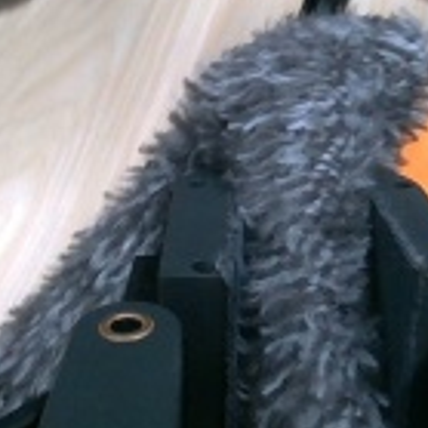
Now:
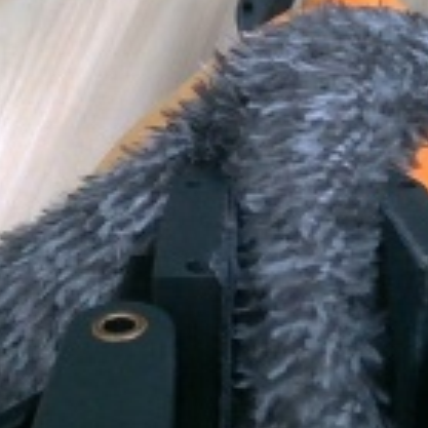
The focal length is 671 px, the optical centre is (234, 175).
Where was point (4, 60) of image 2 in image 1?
[76, 119]
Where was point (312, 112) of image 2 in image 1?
moved
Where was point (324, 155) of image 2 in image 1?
moved
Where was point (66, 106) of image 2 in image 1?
[132, 161]
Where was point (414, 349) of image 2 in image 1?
on the gripper
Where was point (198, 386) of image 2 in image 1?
on the gripper
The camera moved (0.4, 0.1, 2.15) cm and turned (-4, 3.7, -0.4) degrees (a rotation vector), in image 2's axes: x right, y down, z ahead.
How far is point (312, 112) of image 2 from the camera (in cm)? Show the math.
Same point in image 1: it moved, so can't triangulate
Depth by eye ≈ 10.1 cm
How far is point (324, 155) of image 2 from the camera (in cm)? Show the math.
Same point in image 1: it moved, so can't triangulate
Depth by eye ≈ 9.5 cm
